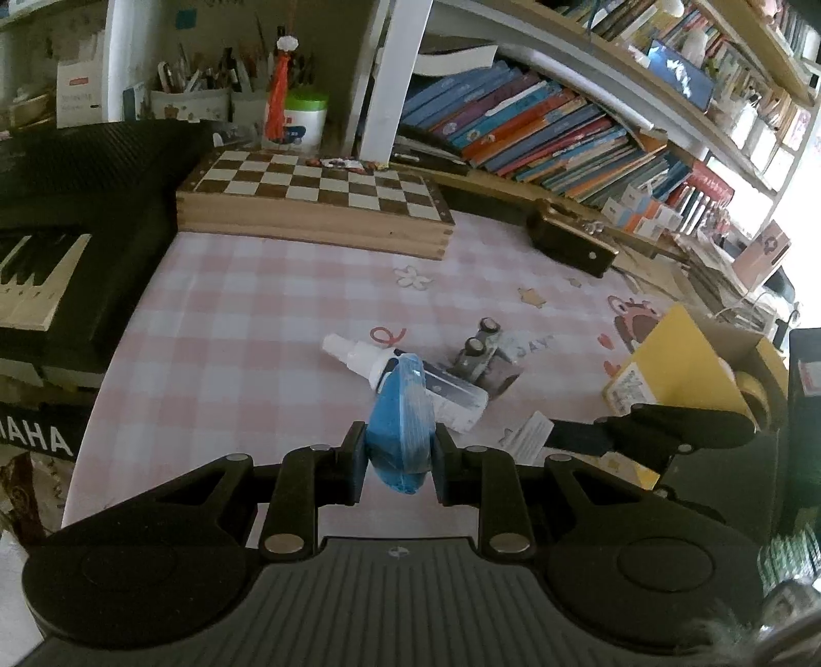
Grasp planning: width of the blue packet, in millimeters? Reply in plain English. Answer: Measured across, the blue packet comes to 25 mm.
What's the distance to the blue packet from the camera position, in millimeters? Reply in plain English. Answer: The camera is separated from the blue packet by 137 mm.
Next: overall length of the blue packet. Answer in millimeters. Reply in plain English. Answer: The overall length of the blue packet works out to 52 mm.
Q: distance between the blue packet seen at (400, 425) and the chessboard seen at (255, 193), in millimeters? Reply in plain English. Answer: Between the blue packet seen at (400, 425) and the chessboard seen at (255, 193), the distance is 297 mm.
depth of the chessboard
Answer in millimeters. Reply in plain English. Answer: The camera is separated from the chessboard by 335 mm.
